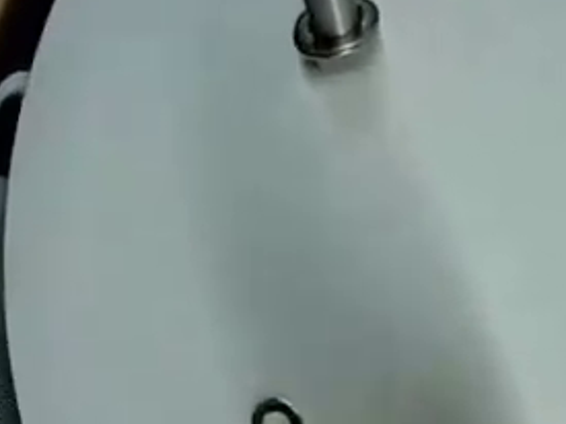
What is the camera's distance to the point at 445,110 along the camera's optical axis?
154mm

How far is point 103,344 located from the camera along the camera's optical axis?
170mm

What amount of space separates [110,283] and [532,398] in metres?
0.170

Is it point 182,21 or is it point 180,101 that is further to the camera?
point 182,21

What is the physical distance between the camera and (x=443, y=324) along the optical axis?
124 millimetres

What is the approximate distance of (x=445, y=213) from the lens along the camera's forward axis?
0.138 meters

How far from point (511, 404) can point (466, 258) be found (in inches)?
1.94

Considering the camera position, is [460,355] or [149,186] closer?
[460,355]

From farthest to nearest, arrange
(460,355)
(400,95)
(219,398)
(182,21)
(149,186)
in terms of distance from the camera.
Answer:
(182,21)
(149,186)
(400,95)
(219,398)
(460,355)

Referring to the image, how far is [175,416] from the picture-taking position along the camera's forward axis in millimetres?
146

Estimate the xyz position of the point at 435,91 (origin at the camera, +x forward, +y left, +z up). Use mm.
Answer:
(158, -55, 48)

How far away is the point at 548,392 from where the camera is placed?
0.104m

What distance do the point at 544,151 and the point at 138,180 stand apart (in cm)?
16.8

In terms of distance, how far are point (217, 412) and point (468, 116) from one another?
13.9 cm

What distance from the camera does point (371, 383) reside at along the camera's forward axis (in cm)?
12.5

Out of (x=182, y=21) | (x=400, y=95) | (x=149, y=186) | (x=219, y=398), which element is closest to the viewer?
(x=219, y=398)

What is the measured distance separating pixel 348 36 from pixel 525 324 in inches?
4.99

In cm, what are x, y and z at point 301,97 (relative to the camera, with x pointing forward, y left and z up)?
(17.8, -0.5, 4.7)

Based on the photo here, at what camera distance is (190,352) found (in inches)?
6.00

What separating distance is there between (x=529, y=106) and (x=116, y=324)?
0.603 feet

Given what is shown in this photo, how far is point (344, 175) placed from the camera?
15.6 cm

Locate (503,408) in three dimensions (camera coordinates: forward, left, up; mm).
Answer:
(108, -64, -59)

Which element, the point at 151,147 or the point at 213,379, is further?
the point at 151,147
